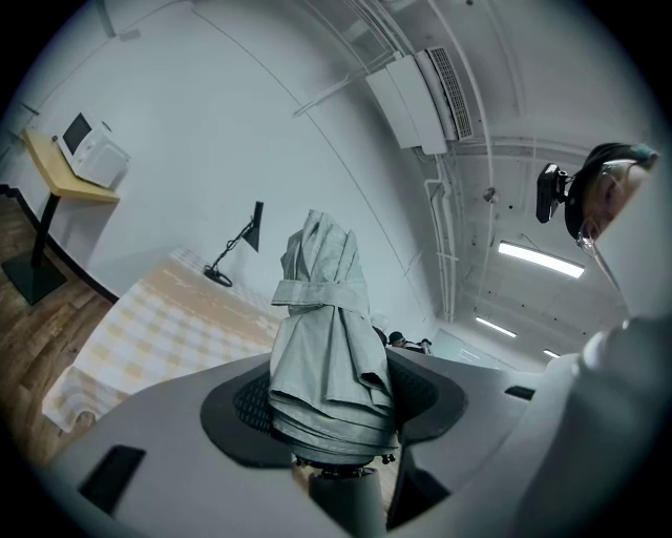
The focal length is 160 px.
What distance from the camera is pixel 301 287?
0.109m

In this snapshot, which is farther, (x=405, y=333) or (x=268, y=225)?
(x=405, y=333)

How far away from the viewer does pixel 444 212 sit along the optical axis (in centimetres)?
170.0

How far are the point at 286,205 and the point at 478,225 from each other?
339.0cm

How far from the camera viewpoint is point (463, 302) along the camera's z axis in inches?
159.29

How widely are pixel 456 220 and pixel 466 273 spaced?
2161 millimetres

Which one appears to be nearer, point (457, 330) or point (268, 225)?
point (268, 225)

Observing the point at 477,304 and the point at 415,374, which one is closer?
the point at 415,374

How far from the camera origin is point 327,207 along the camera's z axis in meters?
1.392

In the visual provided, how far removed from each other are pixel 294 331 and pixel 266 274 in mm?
1264

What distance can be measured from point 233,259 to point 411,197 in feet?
7.611

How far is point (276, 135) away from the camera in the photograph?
0.949 meters

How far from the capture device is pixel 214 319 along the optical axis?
0.488 metres

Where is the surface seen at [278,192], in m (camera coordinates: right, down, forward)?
(-0.433, -0.597, 1.115)

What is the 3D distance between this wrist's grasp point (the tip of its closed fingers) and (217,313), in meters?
0.653

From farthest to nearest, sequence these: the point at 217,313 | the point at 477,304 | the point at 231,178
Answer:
the point at 477,304 > the point at 231,178 > the point at 217,313

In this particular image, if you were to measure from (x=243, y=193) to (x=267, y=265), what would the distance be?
0.572 meters

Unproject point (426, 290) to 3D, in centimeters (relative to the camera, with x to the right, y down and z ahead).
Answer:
(213.2, 47.5, 337.8)

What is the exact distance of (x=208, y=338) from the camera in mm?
385

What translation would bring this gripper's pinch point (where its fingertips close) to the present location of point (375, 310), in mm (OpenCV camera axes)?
(596, 553, 2189)

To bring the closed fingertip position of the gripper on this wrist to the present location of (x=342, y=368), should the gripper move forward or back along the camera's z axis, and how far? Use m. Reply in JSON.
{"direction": "back", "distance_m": 0.026}

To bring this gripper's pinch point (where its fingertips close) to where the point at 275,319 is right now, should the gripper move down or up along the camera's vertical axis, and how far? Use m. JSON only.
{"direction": "down", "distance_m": 0.259}

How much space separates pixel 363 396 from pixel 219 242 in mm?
1251

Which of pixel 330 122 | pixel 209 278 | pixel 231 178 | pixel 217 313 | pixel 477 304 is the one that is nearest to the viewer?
pixel 217 313

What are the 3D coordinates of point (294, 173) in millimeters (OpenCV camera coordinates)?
(-324, -771, 1135)

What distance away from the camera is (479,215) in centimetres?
210.5

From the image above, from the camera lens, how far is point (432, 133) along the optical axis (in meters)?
1.104
